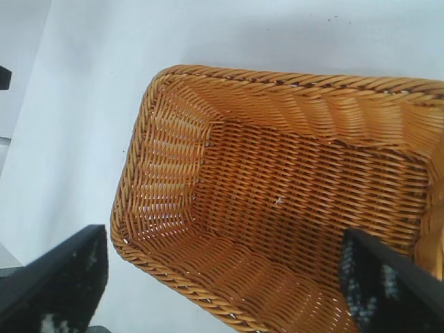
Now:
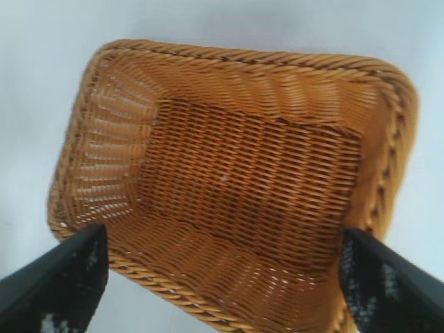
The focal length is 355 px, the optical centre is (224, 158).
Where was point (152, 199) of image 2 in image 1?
[206, 219]
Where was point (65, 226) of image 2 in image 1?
[127, 243]
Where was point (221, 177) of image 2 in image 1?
[276, 199]
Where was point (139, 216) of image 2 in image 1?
[194, 236]
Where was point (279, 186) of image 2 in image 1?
[338, 211]
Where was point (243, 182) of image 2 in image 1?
[300, 206]
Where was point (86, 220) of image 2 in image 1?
[146, 237]
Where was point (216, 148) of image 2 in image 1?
[270, 170]
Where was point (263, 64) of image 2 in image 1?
[320, 87]
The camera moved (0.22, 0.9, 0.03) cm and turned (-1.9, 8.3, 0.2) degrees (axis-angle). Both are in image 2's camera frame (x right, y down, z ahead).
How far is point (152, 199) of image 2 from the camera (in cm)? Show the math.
Match in image 1: (206, 219)
Lens distortion: small
Corrected for the turn = (206, 219) rotated by (1.9, -8.3, -0.2) degrees = (154, 208)
Shift in y = 208 - 199 = 9 px, too small to triangulate
Estimated depth ≈ 37.0 cm
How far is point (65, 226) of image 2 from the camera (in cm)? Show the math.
Match in image 1: (127, 243)
Lens distortion: small
Corrected for the turn = (127, 243) rotated by (1.9, -8.3, -0.2) degrees = (70, 235)
Shift in y = 235 - 226 = 9 px, too small to triangulate
Estimated depth ≈ 31.1 cm
